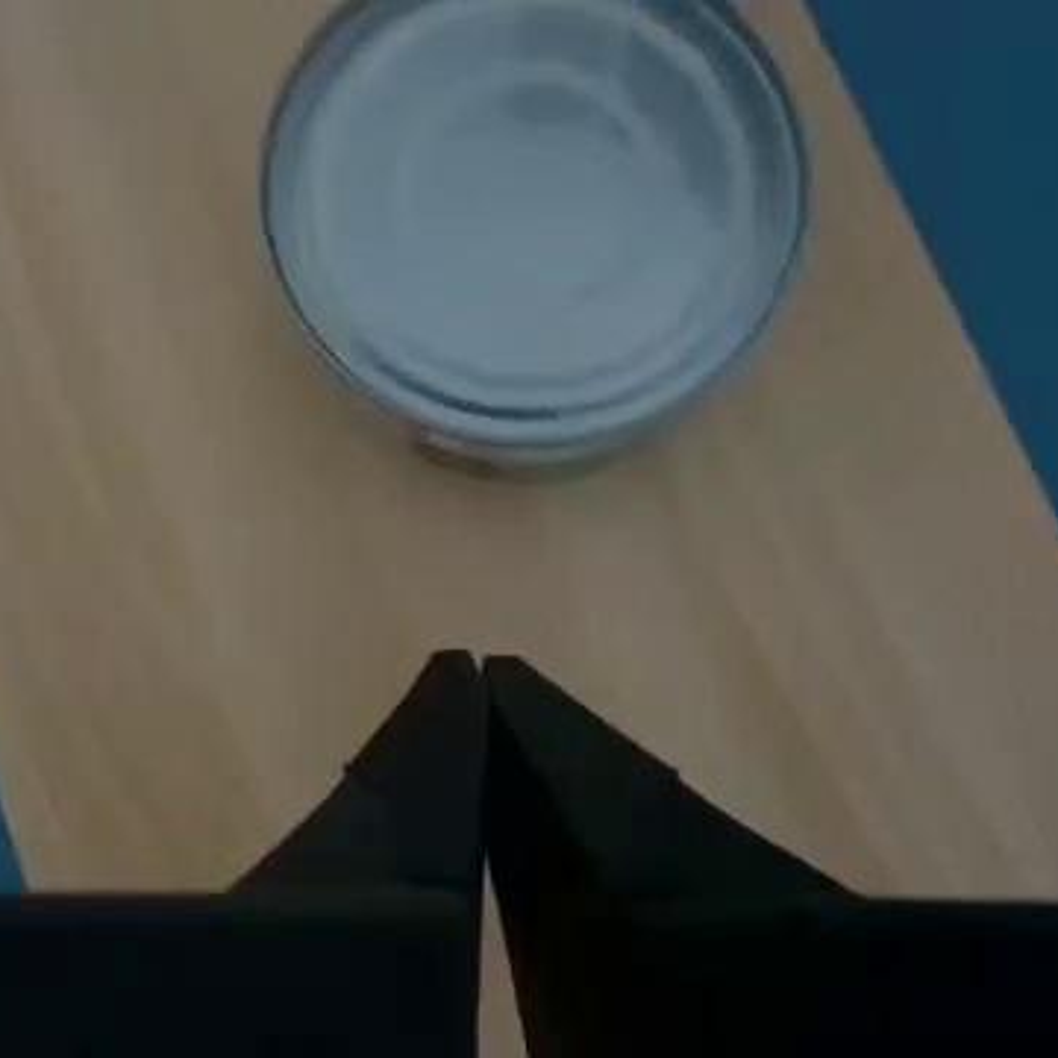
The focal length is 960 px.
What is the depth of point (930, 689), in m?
0.17
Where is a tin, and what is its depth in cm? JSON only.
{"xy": [530, 218], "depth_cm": 15.6}
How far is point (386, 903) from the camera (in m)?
0.04
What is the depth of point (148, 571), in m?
0.18
